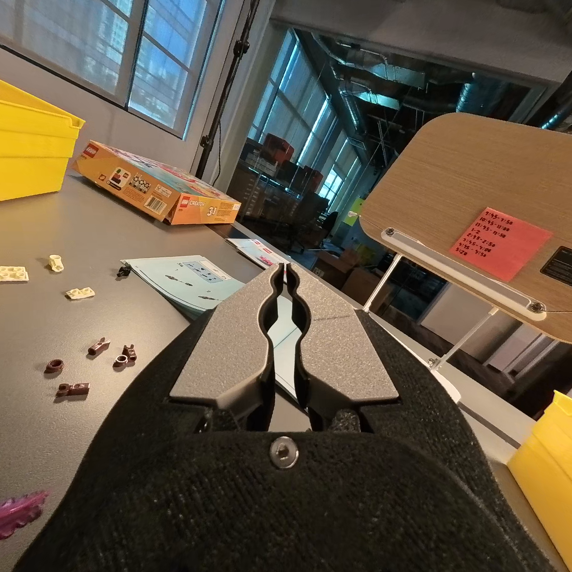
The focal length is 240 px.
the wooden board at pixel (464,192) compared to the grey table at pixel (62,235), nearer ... grey table
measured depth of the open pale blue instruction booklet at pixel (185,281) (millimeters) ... 293
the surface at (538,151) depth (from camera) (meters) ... 0.321
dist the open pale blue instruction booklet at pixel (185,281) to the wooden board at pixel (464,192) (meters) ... 0.408
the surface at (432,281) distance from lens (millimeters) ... 3998
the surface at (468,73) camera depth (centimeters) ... 263.6
